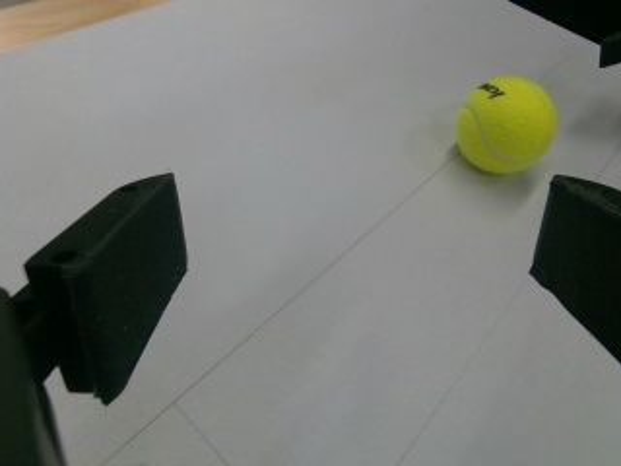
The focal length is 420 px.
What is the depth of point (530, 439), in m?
0.203
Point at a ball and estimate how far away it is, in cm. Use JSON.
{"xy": [507, 123], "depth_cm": 27.0}
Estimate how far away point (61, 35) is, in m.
0.342
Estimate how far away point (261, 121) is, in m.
0.311
